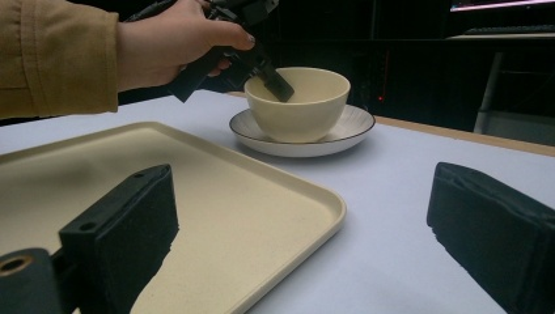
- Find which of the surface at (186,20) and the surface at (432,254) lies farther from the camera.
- the surface at (186,20)
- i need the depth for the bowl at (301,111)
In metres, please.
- approx. 0.302 m
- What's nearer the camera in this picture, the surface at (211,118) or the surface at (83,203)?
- the surface at (83,203)
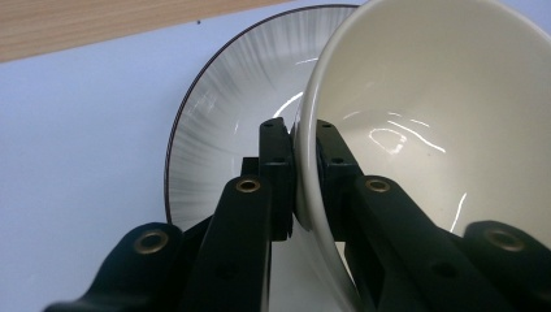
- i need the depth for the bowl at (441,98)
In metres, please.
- approx. 0.126 m
